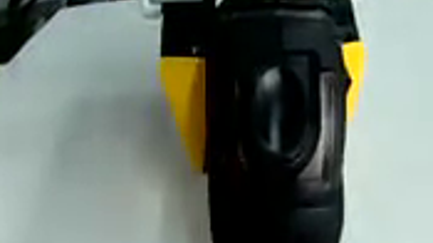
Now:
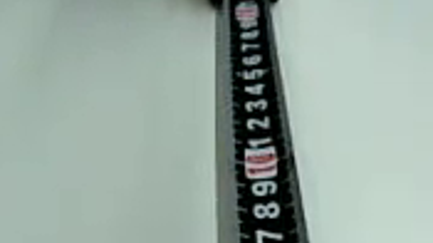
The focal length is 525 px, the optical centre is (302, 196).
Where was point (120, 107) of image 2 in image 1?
out of view
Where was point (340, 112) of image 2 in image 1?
out of view
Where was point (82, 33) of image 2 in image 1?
out of view
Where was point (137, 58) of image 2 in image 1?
out of view
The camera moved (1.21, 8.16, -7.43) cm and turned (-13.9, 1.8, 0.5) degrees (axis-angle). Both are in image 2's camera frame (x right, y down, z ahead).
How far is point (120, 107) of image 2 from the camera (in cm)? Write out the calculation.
In image 1: out of view, so can't triangulate
Estimated depth ~ 21.4 cm
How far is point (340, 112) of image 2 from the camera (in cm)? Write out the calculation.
In image 1: out of view, so can't triangulate
Estimated depth ~ 21.5 cm
